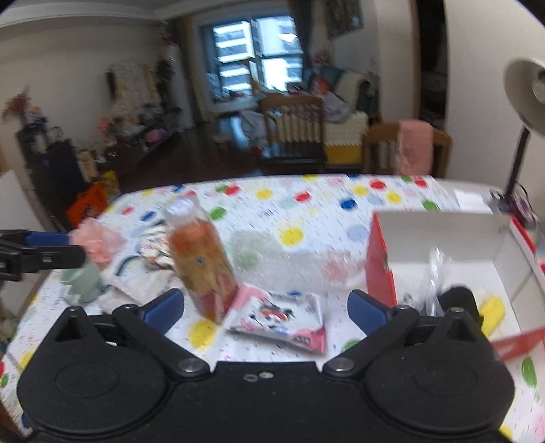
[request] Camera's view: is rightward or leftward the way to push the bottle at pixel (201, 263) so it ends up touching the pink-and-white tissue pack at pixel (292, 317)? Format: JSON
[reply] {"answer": "rightward"}
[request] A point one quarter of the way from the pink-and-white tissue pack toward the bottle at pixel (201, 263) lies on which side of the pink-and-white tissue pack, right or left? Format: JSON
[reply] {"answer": "left"}
